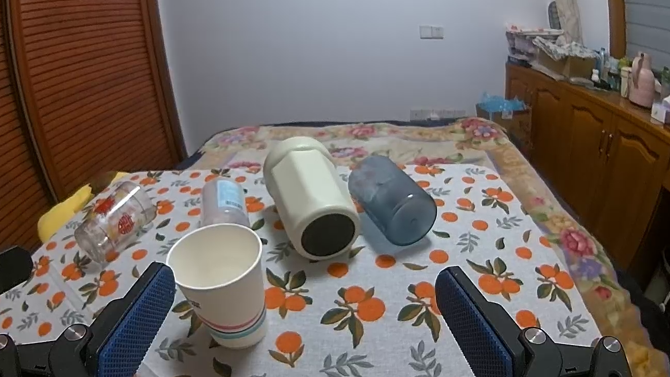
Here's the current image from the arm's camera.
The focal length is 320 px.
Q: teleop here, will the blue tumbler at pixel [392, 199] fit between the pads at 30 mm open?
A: Nope
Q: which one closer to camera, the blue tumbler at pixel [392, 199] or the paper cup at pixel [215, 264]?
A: paper cup
